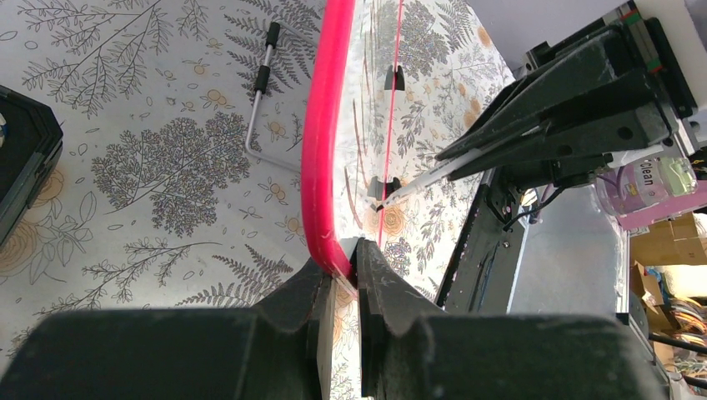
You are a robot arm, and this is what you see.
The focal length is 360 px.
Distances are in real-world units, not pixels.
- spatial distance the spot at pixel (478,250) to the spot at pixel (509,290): 0.091 m.
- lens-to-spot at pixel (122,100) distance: 0.262 m.
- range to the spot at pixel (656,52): 0.161 m.
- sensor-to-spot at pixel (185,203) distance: 0.275 m.
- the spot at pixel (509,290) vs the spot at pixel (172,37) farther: The spot at pixel (509,290).
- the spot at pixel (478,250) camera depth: 0.505 m.
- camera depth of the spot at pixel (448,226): 0.479 m.
